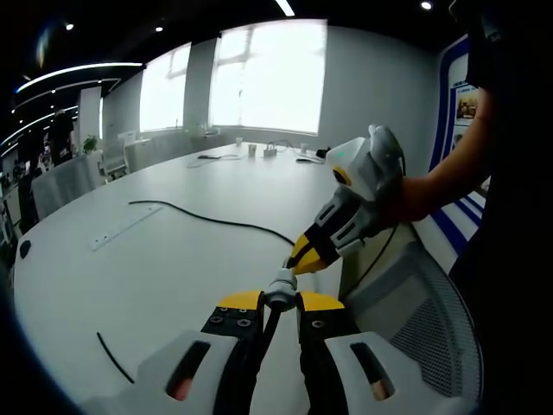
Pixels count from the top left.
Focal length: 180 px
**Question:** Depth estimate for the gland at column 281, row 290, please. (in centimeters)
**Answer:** 11.2 cm

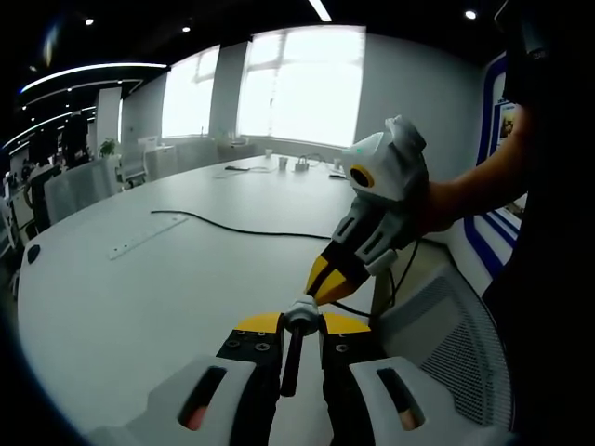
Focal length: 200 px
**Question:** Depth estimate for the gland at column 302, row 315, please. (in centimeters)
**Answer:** 11.4 cm

